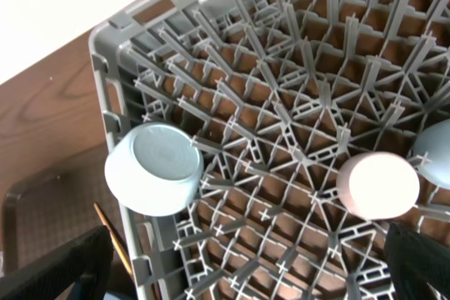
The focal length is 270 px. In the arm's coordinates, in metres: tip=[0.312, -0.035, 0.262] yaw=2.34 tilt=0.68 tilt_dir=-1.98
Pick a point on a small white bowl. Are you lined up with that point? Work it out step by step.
Small white bowl: at (154, 163)
Going straight down, the gripper lands at: (312, 215)
Offset right in the image ≈ -0.157 m
Offset up in the image ≈ 0.055 m
Image right, in the arm's axes = (cos(yaw), sin(yaw)) = (cos(2.34), sin(2.34)) = (-0.696, 0.718)
Image up, in the arm's axes = (-sin(yaw), cos(yaw)) = (-0.718, -0.696)
Move = offset right × image right + offset up × image up = -0.157 × (-0.696, 0.718) + 0.055 × (-0.718, -0.696) = (0.070, -0.151) m
Target = tip + move = (0.312, -0.035) + (0.070, -0.151) = (0.382, -0.186) m
Distance to move = √(0.070² + (-0.151)²) = 0.166 m
Lined up (within 0.02 m)? 0.166 ≥ 0.02, so no
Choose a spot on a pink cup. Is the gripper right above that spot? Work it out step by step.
Pink cup: at (378, 183)
Going straight down, the gripper lands at: (312, 215)
Offset right in the image ≈ 0.066 m
Offset up in the image ≈ 0.032 m
Image right, in the arm's axes = (cos(yaw), sin(yaw)) = (cos(2.34), sin(2.34)) = (-0.696, 0.718)
Image up, in the arm's axes = (-sin(yaw), cos(yaw)) = (-0.718, -0.696)
Move = offset right × image right + offset up × image up = 0.066 × (-0.696, 0.718) + 0.032 × (-0.718, -0.696) = (-0.069, 0.025) m
Target = tip + move = (0.312, -0.035) + (-0.069, 0.025) = (0.243, -0.010) m
Distance to move = √((-0.069)² + 0.025²) = 0.073 m
Lined up (within 0.02 m)? 0.073 ≥ 0.02, so no
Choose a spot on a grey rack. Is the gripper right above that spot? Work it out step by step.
Grey rack: at (300, 83)
Going straight down, the gripper lands at: (312, 215)
Offset right in the image ≈ -0.010 m
Offset up in the image ≈ 0.175 m
Image right, in the arm's axes = (cos(yaw), sin(yaw)) = (cos(2.34), sin(2.34)) = (-0.696, 0.718)
Image up, in the arm's axes = (-sin(yaw), cos(yaw)) = (-0.718, -0.696)
Move = offset right × image right + offset up × image up = -0.010 × (-0.696, 0.718) + 0.175 × (-0.718, -0.696) = (-0.119, -0.129) m
Target = tip + move = (0.312, -0.035) + (-0.119, -0.129) = (0.193, -0.164) m
Distance to move = √((-0.119)² + (-0.129)²) = 0.176 m
Lined up (within 0.02 m)? 0.176 ≥ 0.02, so no
